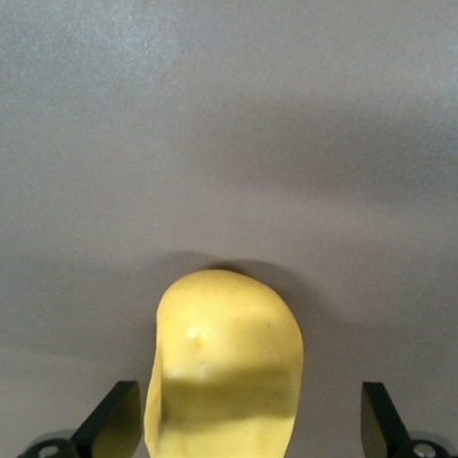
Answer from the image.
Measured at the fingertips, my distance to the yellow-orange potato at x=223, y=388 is 24 millimeters.
